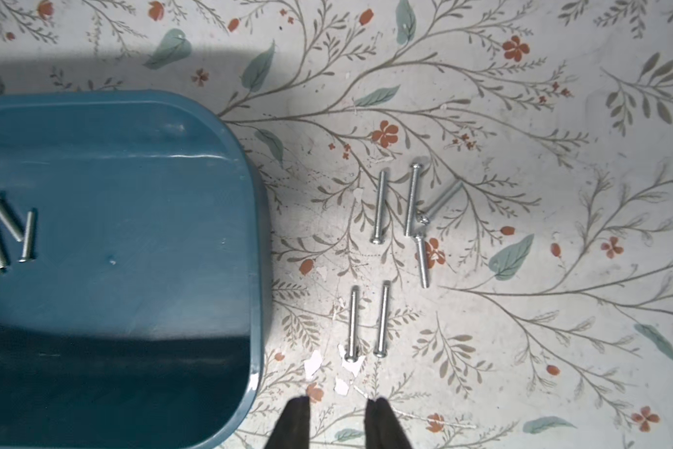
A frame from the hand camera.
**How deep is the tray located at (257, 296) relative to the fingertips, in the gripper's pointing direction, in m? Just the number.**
0.061

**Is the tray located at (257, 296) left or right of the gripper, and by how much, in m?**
0.041 left

